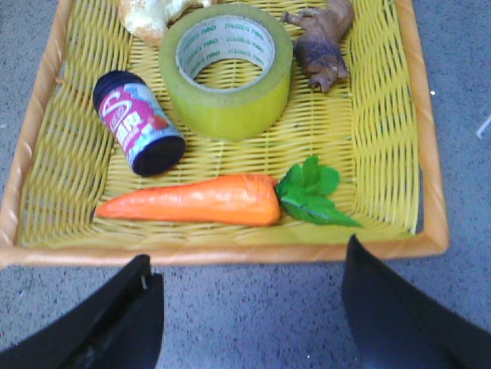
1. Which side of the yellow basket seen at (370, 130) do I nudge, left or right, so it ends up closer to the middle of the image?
right
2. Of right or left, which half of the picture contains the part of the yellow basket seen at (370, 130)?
right
